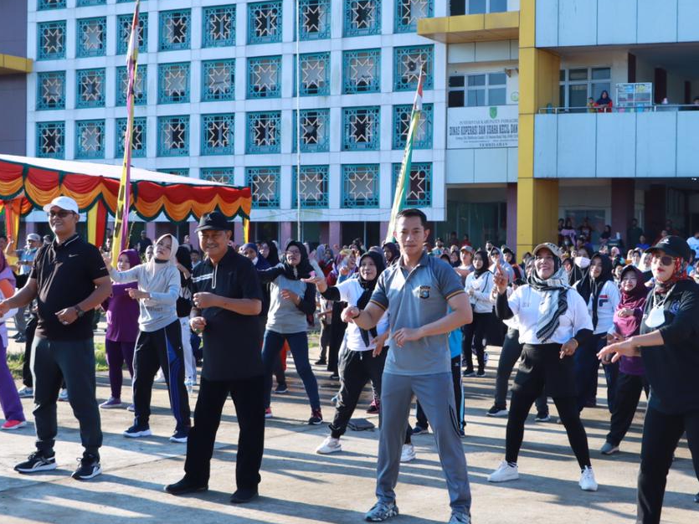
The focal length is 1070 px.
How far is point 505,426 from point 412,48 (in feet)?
86.2

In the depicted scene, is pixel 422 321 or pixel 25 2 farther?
pixel 25 2

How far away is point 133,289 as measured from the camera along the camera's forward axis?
32.9 feet

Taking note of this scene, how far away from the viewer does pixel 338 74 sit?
3702cm

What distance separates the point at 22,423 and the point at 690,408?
6710mm

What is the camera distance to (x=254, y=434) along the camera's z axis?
7720 mm

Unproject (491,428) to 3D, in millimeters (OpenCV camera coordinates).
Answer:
(1475, 1722, 11036)

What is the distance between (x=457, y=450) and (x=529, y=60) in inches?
1034

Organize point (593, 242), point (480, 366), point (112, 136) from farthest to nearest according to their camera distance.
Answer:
point (112, 136) > point (593, 242) > point (480, 366)

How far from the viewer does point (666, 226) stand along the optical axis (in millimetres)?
33651

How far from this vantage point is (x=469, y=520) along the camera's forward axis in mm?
6780

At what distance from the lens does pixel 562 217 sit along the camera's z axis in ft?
116

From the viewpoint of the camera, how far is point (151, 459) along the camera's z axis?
912cm

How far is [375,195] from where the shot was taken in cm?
3649

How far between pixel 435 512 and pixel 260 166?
105 ft

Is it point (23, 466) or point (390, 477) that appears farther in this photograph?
point (23, 466)

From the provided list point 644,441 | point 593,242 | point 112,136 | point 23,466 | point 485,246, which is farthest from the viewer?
point 112,136

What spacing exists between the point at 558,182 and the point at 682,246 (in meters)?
27.8

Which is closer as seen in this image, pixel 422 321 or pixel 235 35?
pixel 422 321

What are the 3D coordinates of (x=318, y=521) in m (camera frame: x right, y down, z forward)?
(-0.20, 1.71, 7.09)

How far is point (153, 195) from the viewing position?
22.8m

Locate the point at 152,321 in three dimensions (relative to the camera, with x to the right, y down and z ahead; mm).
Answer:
(-1837, 552, 10144)

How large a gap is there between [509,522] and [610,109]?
25212 mm
